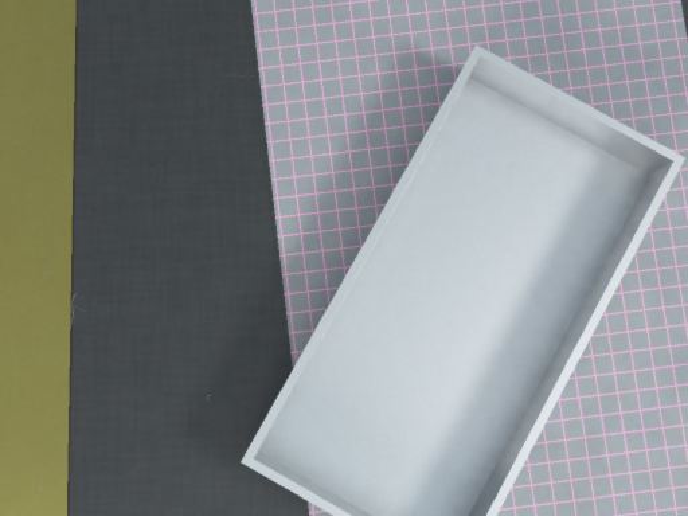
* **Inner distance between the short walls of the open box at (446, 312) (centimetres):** 29.0
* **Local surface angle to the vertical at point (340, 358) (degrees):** 90
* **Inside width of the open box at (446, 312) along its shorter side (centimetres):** 14.0
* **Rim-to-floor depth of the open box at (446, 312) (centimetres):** 4.4
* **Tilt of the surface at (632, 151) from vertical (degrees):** 0
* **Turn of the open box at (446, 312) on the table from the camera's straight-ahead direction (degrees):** 26
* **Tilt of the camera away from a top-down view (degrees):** 6
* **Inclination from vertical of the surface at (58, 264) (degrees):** 90
